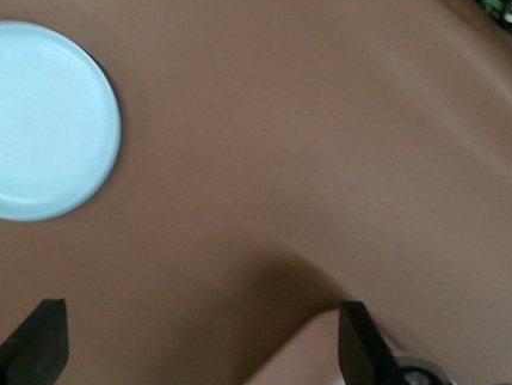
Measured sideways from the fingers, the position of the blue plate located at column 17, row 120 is 19.7 centimeters to the left.
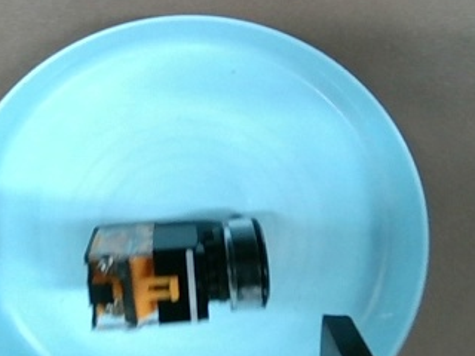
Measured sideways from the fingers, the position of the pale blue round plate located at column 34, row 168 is 5.0 centimeters to the left.
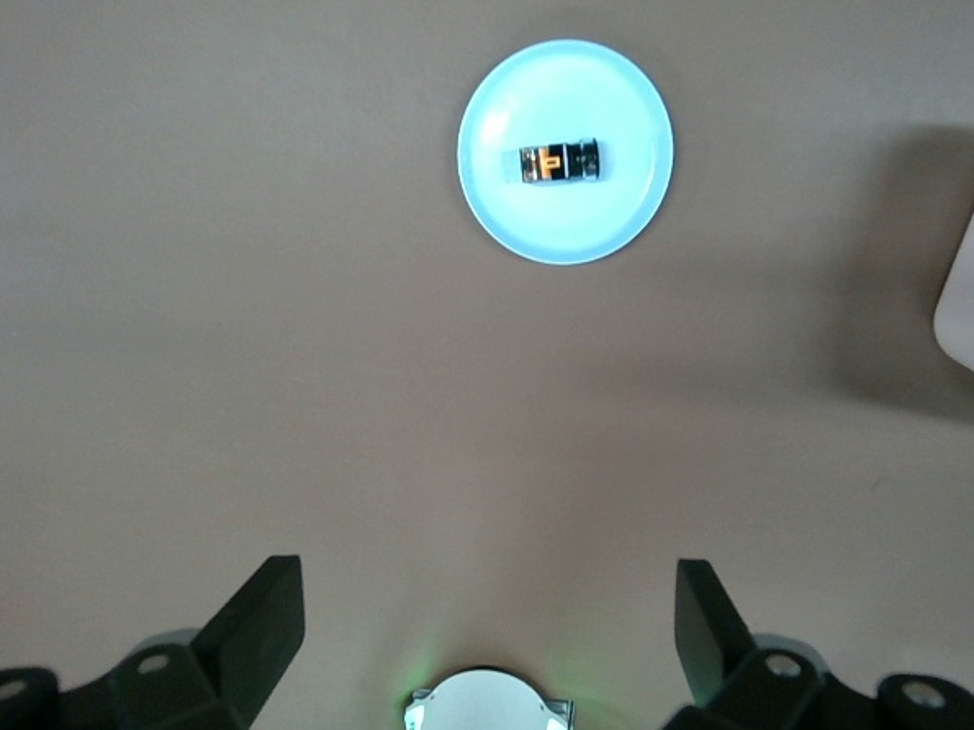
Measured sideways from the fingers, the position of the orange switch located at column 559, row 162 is 3.5 centimeters to the right.
